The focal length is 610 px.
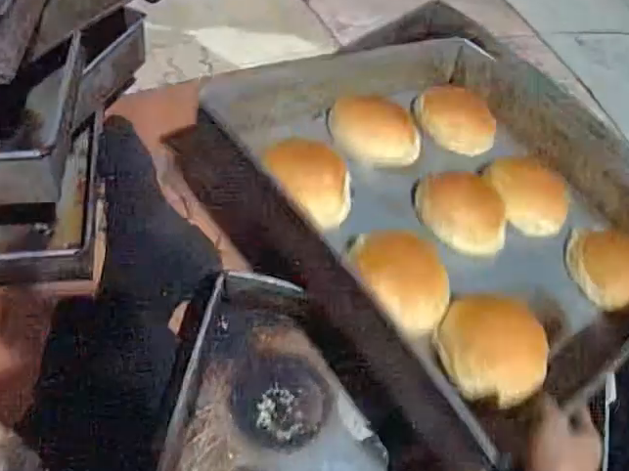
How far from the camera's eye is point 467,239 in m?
0.581

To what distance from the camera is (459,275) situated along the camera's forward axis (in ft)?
1.842

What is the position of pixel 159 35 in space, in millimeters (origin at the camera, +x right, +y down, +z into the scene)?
(-210, -298, 838)

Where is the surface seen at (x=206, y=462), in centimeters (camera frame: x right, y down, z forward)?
(-9.0, 19.5, 49.3)

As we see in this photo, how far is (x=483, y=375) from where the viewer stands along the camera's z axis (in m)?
0.476

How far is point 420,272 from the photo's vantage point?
515 millimetres

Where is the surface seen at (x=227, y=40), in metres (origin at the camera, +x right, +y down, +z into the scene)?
(-0.115, -0.289, 0.863)

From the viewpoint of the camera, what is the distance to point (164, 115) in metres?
0.749

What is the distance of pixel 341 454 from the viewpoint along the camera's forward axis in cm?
52.4

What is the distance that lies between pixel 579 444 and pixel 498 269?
23.9 centimetres

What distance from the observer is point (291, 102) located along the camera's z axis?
0.636 meters

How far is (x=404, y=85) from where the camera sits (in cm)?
70.8

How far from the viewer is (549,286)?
58.9cm
